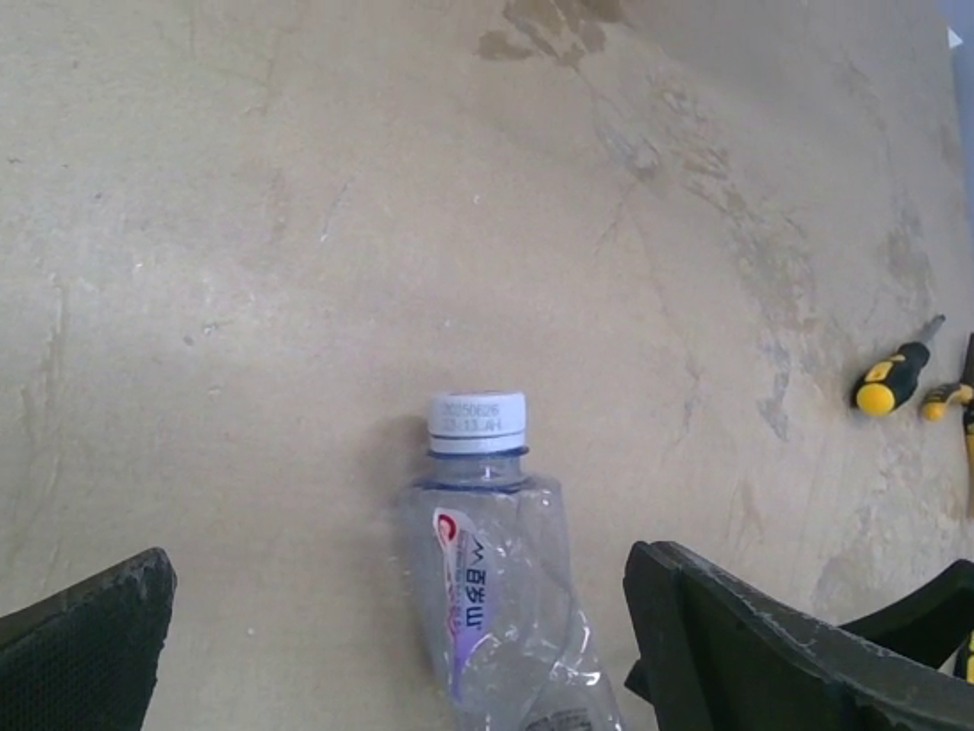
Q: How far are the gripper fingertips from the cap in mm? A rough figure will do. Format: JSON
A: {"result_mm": 97}
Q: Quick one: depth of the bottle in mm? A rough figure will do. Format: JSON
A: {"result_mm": 241}
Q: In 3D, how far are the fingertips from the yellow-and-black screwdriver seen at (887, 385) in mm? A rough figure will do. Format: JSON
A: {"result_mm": 423}
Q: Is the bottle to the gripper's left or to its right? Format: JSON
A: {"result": "right"}
